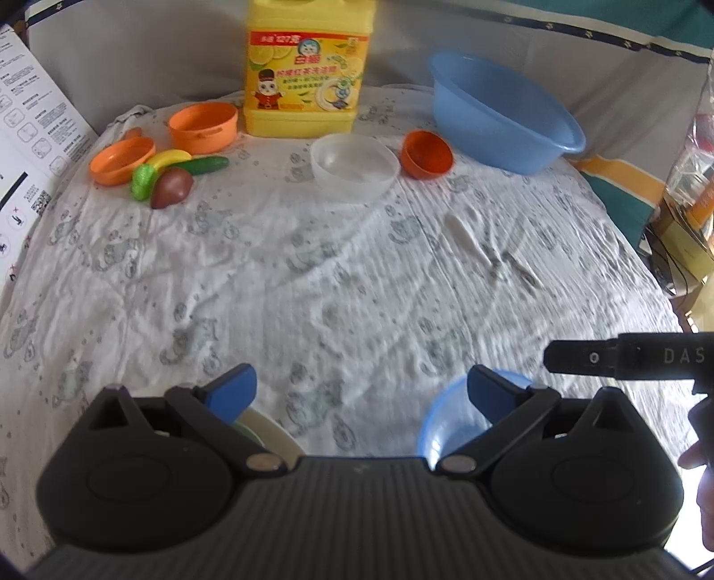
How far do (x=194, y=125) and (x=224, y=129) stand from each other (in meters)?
0.077

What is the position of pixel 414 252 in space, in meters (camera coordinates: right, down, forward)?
(0.051, -0.032, 0.306)

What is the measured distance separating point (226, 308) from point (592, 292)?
37.8 cm

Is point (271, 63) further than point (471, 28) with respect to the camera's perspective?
No

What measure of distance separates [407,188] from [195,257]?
0.237 meters

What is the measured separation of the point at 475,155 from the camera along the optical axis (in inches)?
16.83

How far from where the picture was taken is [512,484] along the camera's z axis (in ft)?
0.165

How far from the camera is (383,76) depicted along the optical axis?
475 mm

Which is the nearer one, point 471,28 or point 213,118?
point 213,118

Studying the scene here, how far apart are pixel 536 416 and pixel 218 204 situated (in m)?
0.317

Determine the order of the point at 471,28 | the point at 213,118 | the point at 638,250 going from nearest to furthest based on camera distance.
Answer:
the point at 213,118 → the point at 471,28 → the point at 638,250

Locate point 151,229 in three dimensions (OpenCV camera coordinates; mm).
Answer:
(-201, -55, 270)

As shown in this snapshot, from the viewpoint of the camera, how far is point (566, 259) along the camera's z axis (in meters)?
0.343

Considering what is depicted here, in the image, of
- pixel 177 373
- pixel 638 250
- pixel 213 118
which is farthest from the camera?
pixel 638 250

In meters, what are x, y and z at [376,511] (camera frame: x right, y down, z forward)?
(0.003, 0.039, 0.048)

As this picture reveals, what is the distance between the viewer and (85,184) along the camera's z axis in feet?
0.966

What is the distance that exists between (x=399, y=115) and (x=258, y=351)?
0.415 metres

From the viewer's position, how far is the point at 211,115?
37.4 cm

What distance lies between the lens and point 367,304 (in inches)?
10.28

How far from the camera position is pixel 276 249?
28.0 centimetres

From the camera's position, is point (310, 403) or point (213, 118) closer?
point (310, 403)

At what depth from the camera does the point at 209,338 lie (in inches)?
8.67

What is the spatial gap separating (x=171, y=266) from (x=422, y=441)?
239 mm
